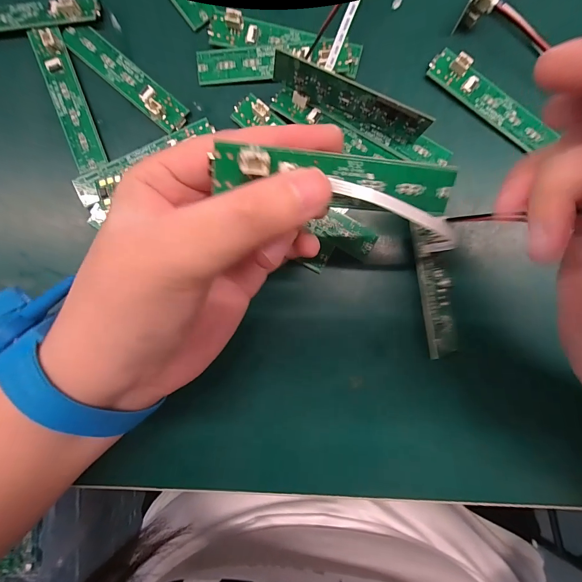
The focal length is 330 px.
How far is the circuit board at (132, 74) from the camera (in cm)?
18.3
